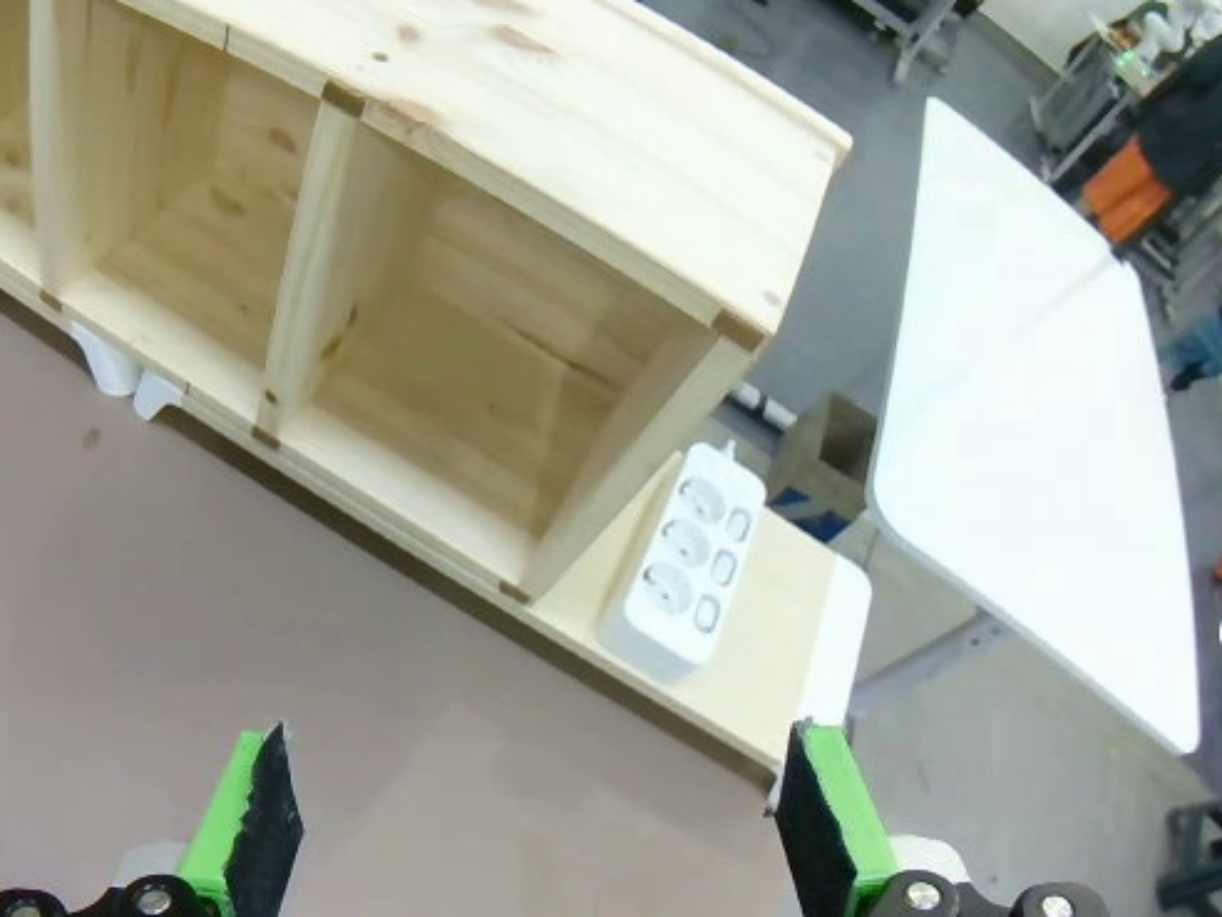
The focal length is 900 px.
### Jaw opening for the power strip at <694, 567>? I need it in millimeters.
67 millimeters

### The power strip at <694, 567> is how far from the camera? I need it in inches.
23.7 inches

